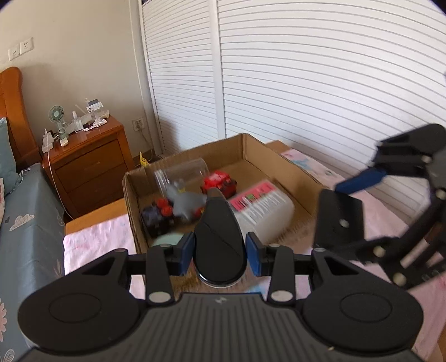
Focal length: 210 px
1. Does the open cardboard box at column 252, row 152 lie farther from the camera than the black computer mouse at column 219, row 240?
yes
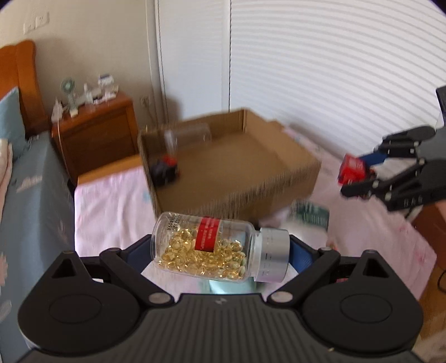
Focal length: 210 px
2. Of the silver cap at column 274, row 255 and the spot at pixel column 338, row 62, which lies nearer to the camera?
the silver cap at column 274, row 255
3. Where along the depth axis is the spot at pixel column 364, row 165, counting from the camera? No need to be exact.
22 cm
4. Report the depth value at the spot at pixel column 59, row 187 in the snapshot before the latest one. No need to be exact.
83 cm
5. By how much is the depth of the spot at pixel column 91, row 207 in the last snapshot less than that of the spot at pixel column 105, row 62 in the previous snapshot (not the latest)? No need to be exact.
67 cm
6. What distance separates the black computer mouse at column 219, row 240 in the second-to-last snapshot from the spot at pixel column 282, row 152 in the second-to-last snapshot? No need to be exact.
39 cm
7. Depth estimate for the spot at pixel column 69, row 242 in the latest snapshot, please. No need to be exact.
55 cm
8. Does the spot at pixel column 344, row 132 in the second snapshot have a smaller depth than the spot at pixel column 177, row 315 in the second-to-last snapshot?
no
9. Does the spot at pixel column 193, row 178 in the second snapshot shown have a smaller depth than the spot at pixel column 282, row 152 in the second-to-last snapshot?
yes
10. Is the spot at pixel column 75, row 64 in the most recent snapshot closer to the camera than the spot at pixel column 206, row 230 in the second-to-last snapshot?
no
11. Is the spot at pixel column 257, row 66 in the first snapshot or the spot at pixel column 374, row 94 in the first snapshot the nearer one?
the spot at pixel column 374, row 94 in the first snapshot
